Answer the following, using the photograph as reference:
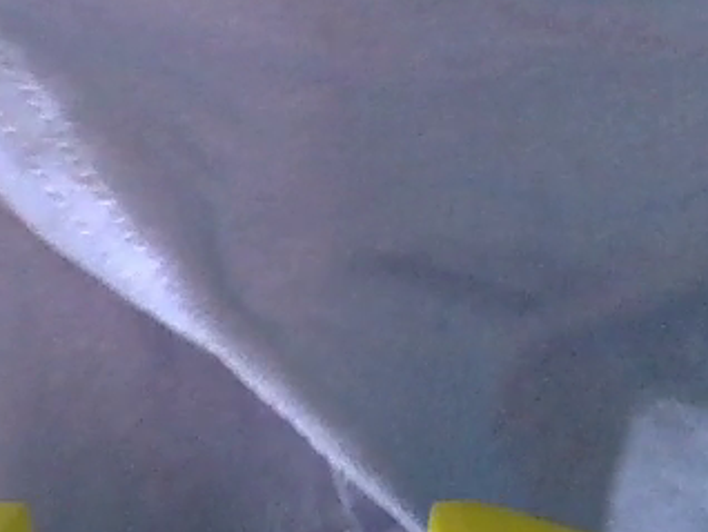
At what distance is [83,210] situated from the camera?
0.132m

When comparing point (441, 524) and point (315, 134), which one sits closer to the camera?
point (441, 524)

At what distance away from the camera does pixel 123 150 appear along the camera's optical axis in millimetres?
136

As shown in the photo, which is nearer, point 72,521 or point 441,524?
point 441,524

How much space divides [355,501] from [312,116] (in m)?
0.064

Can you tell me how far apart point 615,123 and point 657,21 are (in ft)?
0.075

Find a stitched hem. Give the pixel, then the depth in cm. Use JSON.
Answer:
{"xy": [36, 159], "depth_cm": 13.5}

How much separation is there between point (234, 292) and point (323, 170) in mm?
29

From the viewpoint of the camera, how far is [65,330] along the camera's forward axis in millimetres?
136

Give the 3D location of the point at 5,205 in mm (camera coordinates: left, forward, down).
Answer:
(57, 136, -10)

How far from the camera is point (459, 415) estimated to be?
0.136 m

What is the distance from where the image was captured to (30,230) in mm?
137

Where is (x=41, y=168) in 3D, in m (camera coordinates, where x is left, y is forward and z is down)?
(0.050, 0.135, -0.016)

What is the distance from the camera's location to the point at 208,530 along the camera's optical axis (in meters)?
0.136

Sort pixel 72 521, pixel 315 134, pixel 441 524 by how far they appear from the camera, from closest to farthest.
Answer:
pixel 441 524
pixel 72 521
pixel 315 134

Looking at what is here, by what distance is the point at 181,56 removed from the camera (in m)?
0.147

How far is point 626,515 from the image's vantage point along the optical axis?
0.430ft
